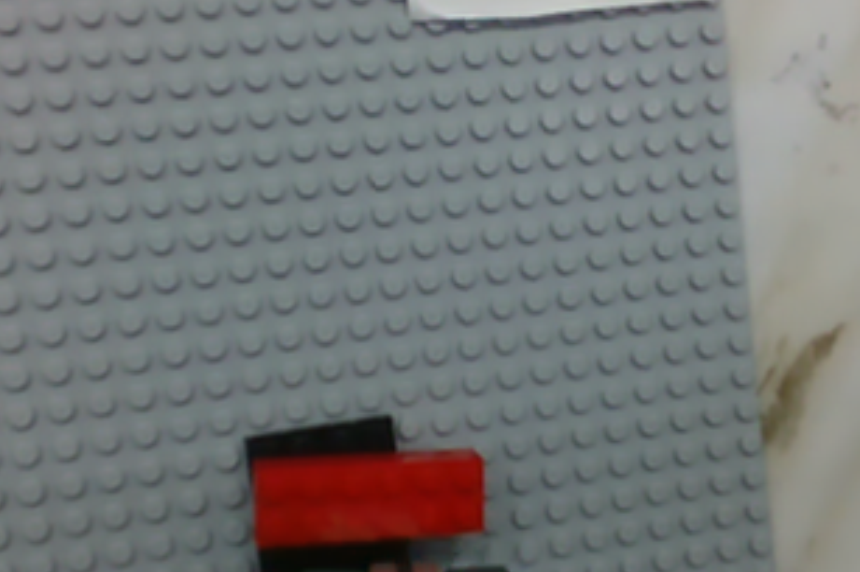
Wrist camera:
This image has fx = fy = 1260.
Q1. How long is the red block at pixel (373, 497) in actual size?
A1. Around 4.8 cm, longest side.

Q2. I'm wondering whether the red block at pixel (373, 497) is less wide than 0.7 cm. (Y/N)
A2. N

